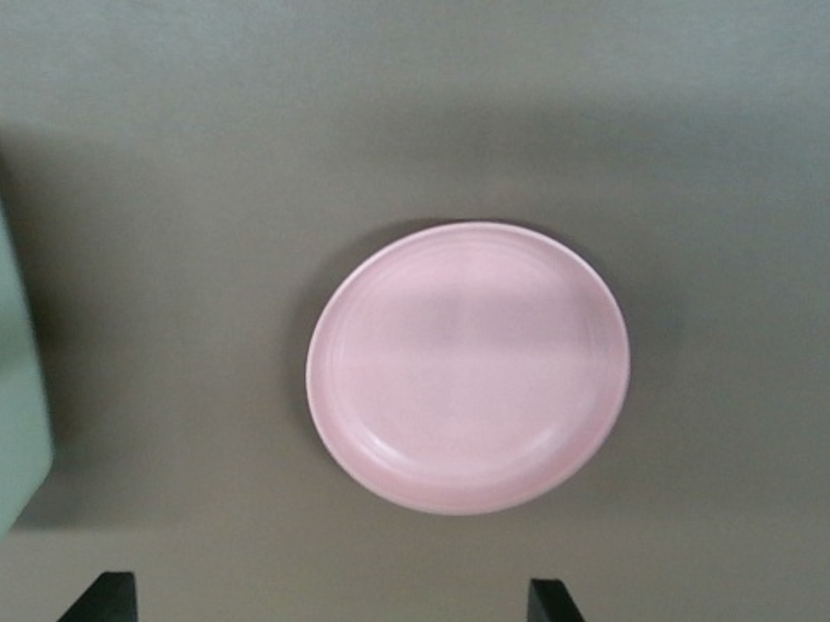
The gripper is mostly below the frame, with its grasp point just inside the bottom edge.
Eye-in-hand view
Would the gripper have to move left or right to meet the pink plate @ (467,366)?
Should be right.

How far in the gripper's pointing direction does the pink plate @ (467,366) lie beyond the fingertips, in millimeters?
Something like 270 millimeters.

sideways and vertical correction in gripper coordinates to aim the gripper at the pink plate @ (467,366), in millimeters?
Shift 69 millimeters right and 36 millimeters up.

